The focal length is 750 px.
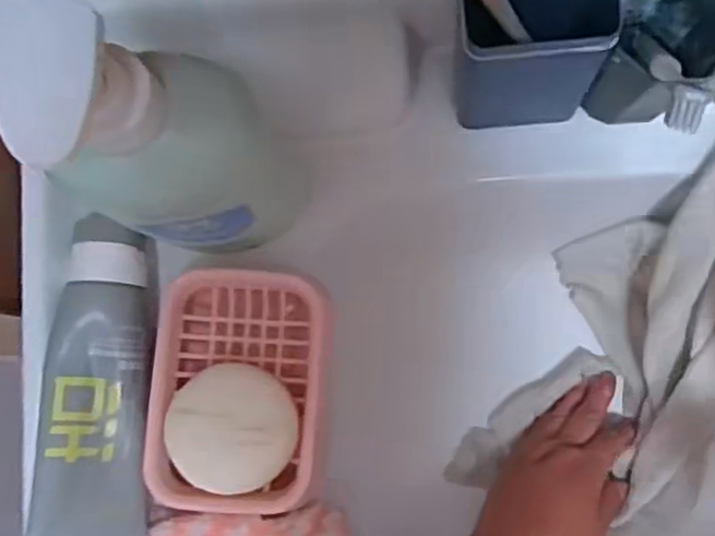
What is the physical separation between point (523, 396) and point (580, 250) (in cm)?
11.1

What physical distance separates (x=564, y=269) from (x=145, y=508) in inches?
12.36

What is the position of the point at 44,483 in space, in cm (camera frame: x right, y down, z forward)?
(-14.5, 10.2, 37.4)

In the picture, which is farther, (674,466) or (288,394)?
(674,466)

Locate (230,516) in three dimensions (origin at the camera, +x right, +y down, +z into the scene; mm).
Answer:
(-63, 129, 396)

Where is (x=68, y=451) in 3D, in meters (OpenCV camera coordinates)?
(-0.137, 0.089, 0.380)

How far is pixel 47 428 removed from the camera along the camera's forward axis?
0.376 m

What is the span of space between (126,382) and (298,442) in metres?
0.092

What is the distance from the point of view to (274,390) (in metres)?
0.381

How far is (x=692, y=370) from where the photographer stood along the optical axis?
0.451 meters

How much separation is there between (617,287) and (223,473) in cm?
30.4

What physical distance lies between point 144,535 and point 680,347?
0.335 meters

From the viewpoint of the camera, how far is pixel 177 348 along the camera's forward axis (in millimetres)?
404

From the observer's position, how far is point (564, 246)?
0.519m

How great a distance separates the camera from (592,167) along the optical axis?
0.479 meters

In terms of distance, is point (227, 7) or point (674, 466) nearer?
point (227, 7)

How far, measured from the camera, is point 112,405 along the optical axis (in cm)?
39.3

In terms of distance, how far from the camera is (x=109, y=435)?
1.290 ft

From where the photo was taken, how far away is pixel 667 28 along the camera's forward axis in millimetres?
392

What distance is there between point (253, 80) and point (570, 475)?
0.302 meters
